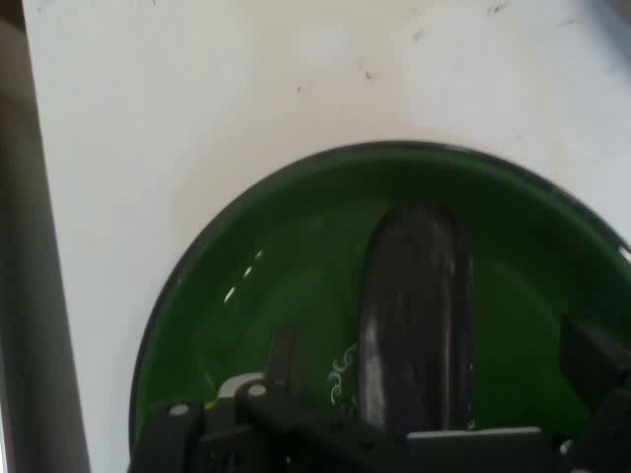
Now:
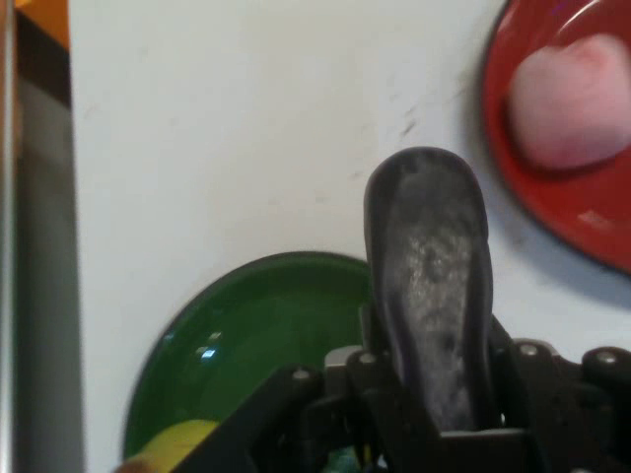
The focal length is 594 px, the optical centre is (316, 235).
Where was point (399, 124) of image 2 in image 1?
out of view
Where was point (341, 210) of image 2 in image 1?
[422, 83]
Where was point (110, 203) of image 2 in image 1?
[90, 114]
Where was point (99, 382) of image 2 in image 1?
[100, 359]
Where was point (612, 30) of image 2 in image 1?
out of view
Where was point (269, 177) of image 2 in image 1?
[309, 50]
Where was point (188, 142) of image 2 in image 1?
[188, 16]
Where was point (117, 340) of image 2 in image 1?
[119, 299]
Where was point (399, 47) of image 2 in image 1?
out of view
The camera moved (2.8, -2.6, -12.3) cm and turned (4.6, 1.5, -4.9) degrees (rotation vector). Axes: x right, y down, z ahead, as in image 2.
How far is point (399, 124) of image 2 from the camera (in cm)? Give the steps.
Match in image 1: out of view, so can't triangulate
Depth: about 40.5 cm
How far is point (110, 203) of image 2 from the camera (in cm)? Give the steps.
Match in image 1: (90, 114)
Lens distortion: small
Corrected for the turn = (90, 114) rotated by (-4.6, -1.5, 4.9) degrees = (85, 143)
Parallax in y = 143 - 203 = -60 px
Pixels from centre = 143 - 235 = -92 px
Depth = (focal length * move down - pixels from centre * move ahead) / parallax = (594 * (-2.6) - (-92) * (-12.3)) / (-60) = (-1544.4 - 1131.6) / (-60) = -2676 / (-60) = 44.6 cm
